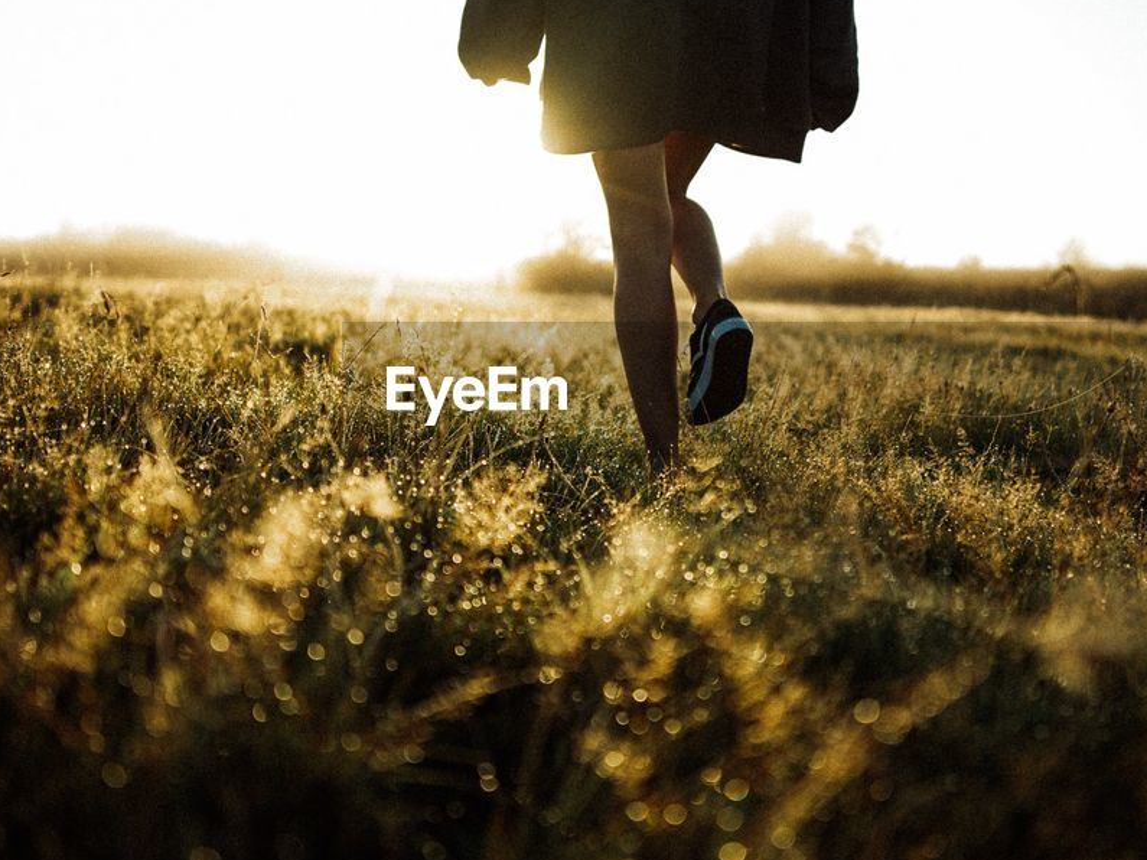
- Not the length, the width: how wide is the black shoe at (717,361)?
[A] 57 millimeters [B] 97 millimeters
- B
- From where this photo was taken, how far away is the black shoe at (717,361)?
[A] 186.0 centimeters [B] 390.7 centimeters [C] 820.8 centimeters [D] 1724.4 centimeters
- A
